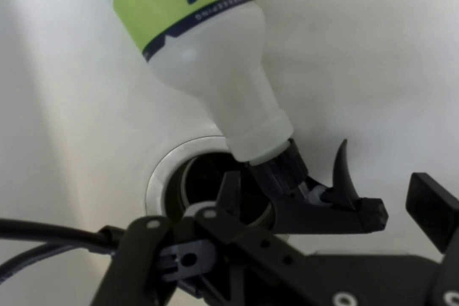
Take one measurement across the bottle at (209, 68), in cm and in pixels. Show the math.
Real size: about 5.4 cm
Edges: (177, 89), (264, 35)
Size in pixels = sqrt((264 - 177)^2 + (89 - 35)^2) = 102 px
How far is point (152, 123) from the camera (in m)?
0.221
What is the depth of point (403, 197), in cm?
23.1
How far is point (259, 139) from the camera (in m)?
0.171
